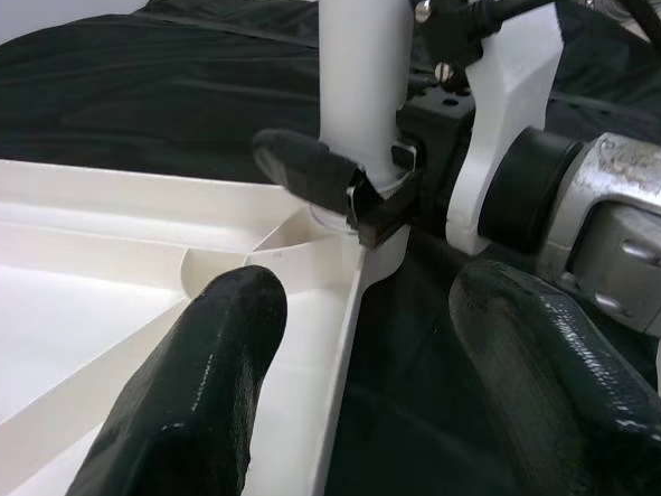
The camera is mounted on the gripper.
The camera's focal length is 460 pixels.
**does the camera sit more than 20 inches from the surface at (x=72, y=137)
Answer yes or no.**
No

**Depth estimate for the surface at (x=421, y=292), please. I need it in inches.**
9.0 inches

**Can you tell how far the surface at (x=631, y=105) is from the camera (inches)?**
15.7 inches

